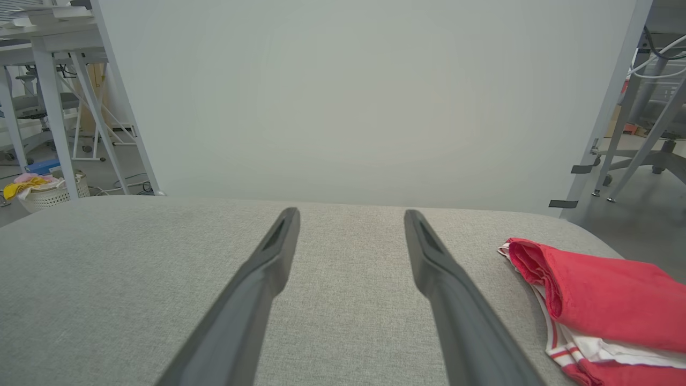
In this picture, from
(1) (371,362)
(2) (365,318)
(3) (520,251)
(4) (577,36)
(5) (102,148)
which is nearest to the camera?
(1) (371,362)

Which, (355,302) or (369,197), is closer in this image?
(355,302)

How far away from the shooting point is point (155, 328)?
0.828ft

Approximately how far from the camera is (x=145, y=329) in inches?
9.91

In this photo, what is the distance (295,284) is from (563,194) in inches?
27.69

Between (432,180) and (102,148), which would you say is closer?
(432,180)

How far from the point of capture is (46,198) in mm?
1180

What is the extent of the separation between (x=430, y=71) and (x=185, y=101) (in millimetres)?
632

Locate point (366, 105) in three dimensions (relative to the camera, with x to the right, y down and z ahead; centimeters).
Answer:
(6.3, -20.9, 62.6)

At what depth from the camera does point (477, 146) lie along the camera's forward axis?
2.047 ft

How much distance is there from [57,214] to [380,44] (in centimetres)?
74.2

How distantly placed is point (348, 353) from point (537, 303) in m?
0.21

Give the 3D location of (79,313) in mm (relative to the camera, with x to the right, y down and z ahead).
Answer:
(-281, 130, 269)

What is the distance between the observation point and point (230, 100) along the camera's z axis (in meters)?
0.68

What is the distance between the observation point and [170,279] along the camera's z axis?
310 mm

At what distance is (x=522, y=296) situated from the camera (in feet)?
0.92

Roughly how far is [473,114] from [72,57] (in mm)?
1722

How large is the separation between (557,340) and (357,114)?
54.6 cm

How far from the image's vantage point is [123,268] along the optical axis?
0.33 m

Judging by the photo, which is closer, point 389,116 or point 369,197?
point 389,116

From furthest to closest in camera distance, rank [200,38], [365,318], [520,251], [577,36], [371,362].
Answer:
[200,38], [577,36], [520,251], [365,318], [371,362]

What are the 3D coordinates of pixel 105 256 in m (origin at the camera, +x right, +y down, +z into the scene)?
(-0.324, 0.088, 0.352)

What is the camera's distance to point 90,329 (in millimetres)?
252
